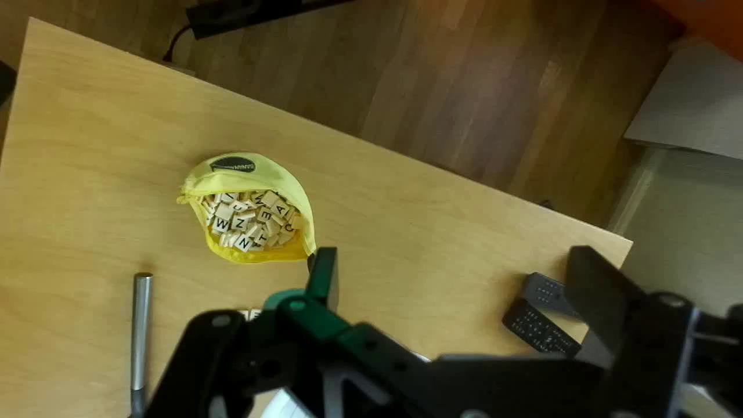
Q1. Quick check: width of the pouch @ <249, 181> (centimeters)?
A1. 14.4 centimeters

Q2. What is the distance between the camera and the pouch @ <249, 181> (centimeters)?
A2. 50.6 centimeters

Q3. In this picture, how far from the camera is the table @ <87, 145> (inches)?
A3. 19.7 inches

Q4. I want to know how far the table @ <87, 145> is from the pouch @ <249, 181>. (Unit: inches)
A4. 7.6 inches

